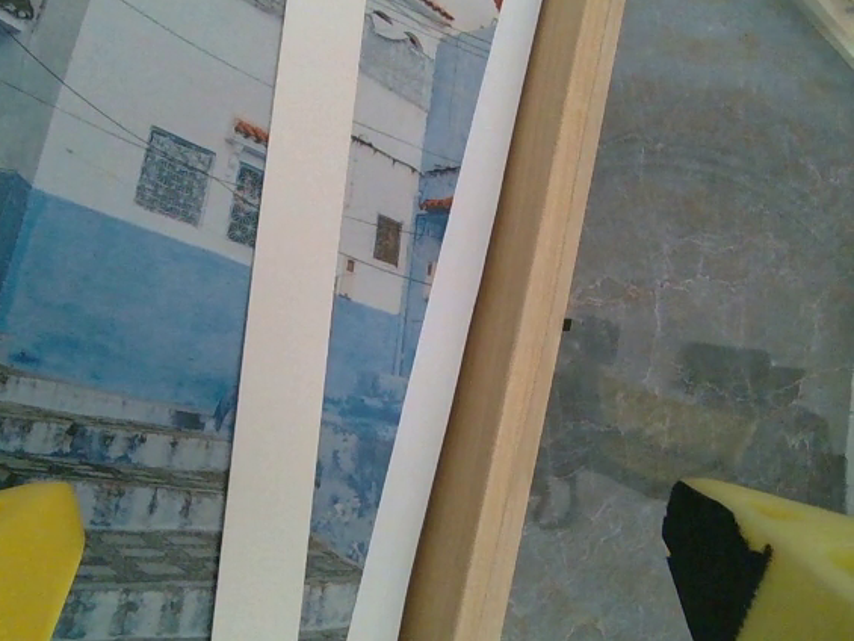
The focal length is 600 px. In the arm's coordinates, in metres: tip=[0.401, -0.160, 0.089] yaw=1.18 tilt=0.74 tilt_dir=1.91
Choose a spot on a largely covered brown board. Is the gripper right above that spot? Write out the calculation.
Largely covered brown board: pixel (476, 513)
Where the gripper would land: (217, 431)
Gap right in the image ≈ 0.069 m
Gap up in the image ≈ -0.029 m
Image right, in the arm's axes = (cos(yaw), sin(yaw)) = (cos(1.18), sin(1.18)) = (0.381, 0.925)
Image up, in the arm's axes = (-sin(yaw), cos(yaw)) = (-0.925, 0.381)
Move = gap right × image right + gap up × image up = 0.069 × (0.381, 0.925) + (-0.029) × (-0.925, 0.381) = (0.053, 0.053) m
Goal = tip + move = (0.401, -0.160) + (0.053, 0.053) = (0.454, -0.107) m
Distance to move = √(0.053² + 0.053²) = 0.075 m
Lined up (within 0.02 m)? 0.075 ≥ 0.02, so no
